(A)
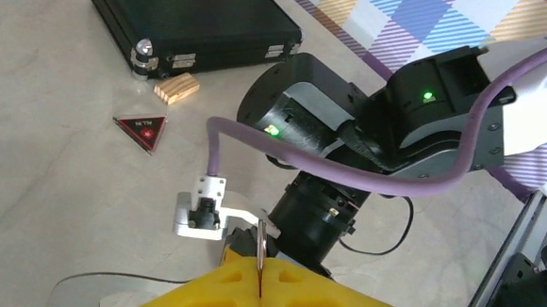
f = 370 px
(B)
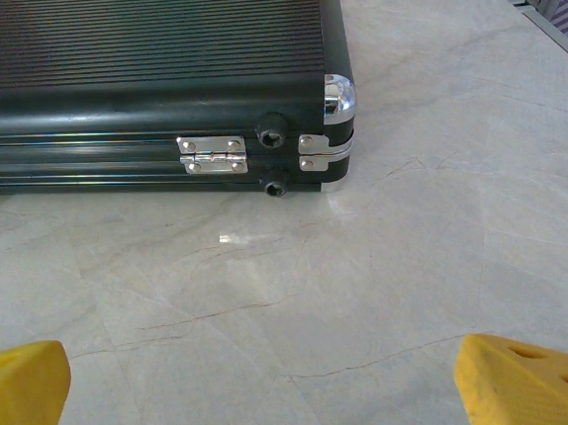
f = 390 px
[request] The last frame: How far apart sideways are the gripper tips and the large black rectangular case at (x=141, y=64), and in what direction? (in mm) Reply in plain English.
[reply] 56 millimeters to the left to line up with the large black rectangular case at (x=141, y=64).
